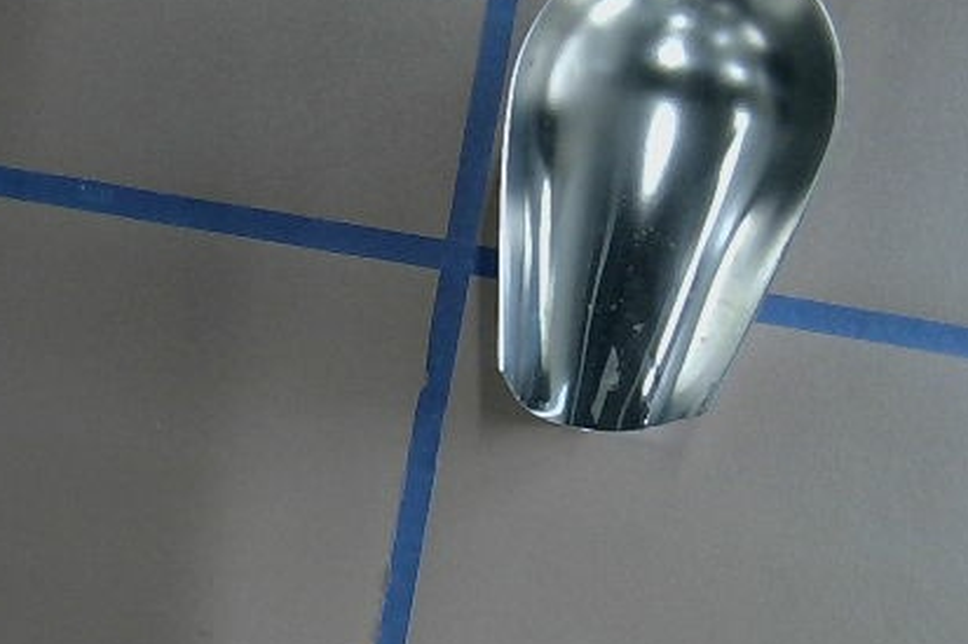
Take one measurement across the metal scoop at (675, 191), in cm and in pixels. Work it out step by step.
True size: about 9.5 cm
Opposite edges: (501, 129), (792, 233)
Size in the image = sqrt((792 - 501)^2 + (233 - 129)^2) = 309 px
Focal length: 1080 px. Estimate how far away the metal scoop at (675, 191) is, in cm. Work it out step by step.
Depth = focal length * true size / size in the image = 1080 * 9.5 / 309 = 33.2 cm
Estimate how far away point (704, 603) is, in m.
0.364
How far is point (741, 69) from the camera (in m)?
0.323
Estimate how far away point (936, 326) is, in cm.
35.9
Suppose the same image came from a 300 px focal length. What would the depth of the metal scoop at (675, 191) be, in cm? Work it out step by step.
Depth = focal length * true size / size in the image = 300 * 9.5 / 309 = 9.2 cm
